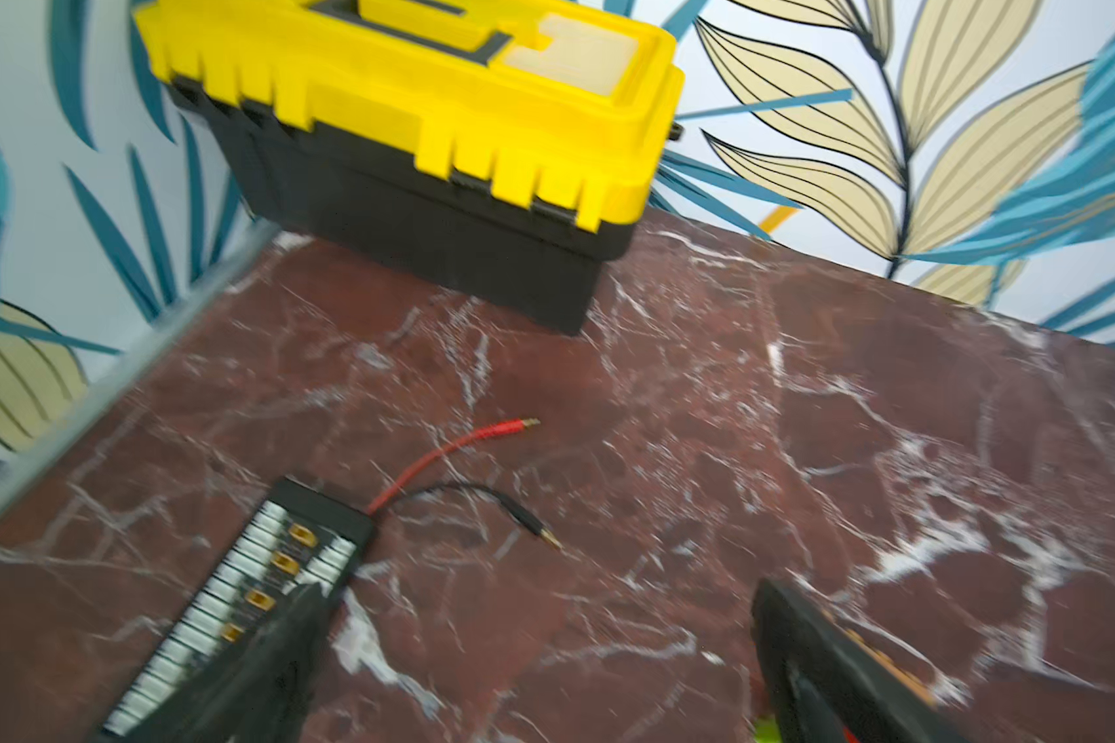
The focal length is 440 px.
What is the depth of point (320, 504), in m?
0.260
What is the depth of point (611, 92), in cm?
25.6
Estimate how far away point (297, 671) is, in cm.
8.4
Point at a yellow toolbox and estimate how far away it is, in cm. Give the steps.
Pixel: (421, 94)
Edge pixels: (144, 6), (648, 194)
Span in pixels = sqrt((648 - 144)^2 + (194 - 6)^2) = 538 px
True span: about 35.1 cm
Depth = focal length * true span / span in pixels = 440 * 35.1 / 538 = 28.7 cm
